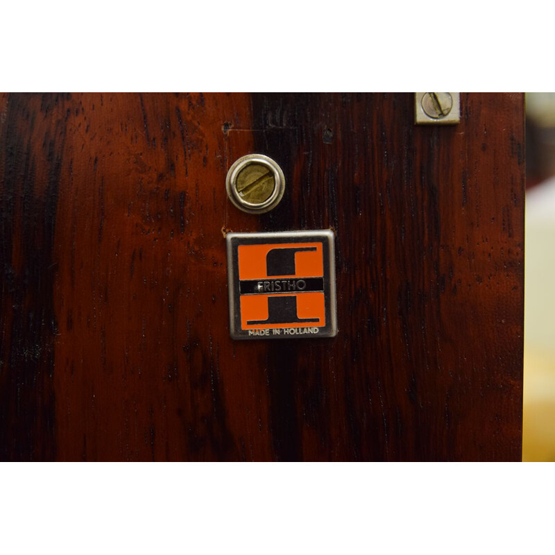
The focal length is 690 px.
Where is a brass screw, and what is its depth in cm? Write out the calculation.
Position in the image: (255, 183)
Endpoints: (244, 156), (266, 211)
Size in pixels = sqrt((266 - 244)^2 + (211 - 156)^2) = 59 px
Actual size: about 1.2 cm
Distance from the camera = focal length * actual size / size in pixels = 690 * 1.2 / 59 = 14.0 cm
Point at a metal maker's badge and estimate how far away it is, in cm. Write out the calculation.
Position in the image: (281, 285)
Endpoints: (227, 245), (336, 324)
Size in pixels = sqrt((336 - 227)^2 + (324 - 245)^2) = 135 px
Actual size: about 2.7 cm
Distance from the camera = focal length * actual size / size in pixels = 690 * 2.7 / 135 = 13.8 cm
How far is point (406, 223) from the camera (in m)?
0.141
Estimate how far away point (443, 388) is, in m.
0.143
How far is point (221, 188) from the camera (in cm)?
14.1
